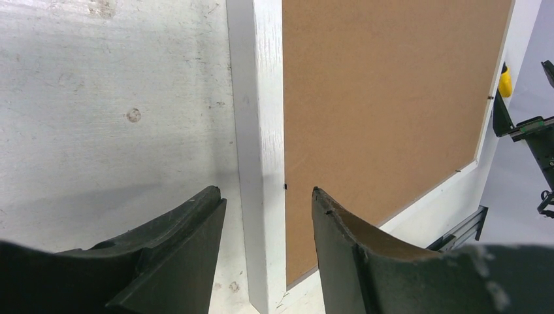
Depth estimate for the board seen at (379, 98), please. (Unit: inches)

9.1 inches

I'd like the distance from the camera to the point at (46, 150). (Unit: inches)

4.6 inches

So is the point at (14, 178) further from the camera than 9 inches, would you say? (yes/no)

no

From the camera, how far is the point at (13, 170) (inches)?

4.5 inches

How long would a straight line from the point at (46, 150) to the board seen at (379, 98) be (inches)?

8.6 inches

